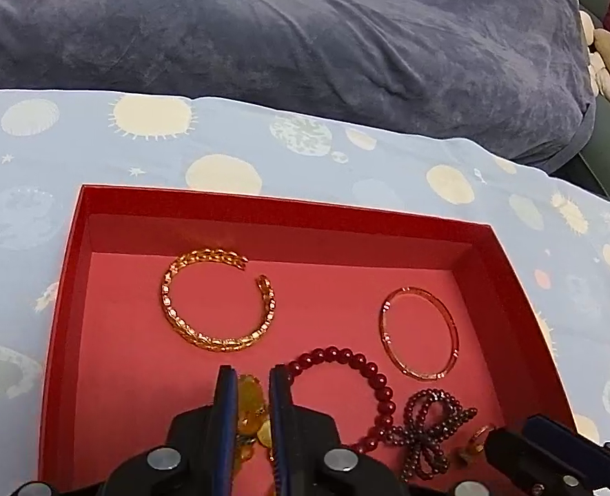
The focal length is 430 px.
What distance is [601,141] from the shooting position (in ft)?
3.23

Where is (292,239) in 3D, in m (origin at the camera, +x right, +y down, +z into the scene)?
(-0.007, -0.005, 0.229)

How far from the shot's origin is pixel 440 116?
0.85 m

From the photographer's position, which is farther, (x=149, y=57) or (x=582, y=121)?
(x=582, y=121)

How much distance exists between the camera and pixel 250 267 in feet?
0.76

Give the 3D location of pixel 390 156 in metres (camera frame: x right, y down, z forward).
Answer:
(0.075, -0.079, 0.356)

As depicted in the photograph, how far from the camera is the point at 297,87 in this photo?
74.1 centimetres

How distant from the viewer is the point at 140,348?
183 millimetres

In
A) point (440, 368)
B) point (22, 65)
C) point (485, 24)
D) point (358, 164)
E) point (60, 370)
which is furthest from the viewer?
point (485, 24)

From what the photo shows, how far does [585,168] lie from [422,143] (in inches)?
36.66

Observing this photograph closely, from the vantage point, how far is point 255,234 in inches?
8.70

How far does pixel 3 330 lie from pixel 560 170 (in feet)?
4.35

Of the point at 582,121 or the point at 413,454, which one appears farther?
the point at 582,121

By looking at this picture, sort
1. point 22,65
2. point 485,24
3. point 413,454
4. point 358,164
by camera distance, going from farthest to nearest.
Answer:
point 485,24 → point 22,65 → point 358,164 → point 413,454

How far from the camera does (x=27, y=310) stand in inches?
6.86

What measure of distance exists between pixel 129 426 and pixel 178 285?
0.08m

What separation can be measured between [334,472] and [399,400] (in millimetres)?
150

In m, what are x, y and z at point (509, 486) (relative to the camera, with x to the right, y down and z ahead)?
(0.121, 0.132, 0.195)

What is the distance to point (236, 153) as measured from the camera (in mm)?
296

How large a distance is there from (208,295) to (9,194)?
141mm

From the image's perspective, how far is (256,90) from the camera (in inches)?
28.50

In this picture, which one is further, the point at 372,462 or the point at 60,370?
the point at 60,370

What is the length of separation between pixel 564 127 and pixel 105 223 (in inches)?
46.15
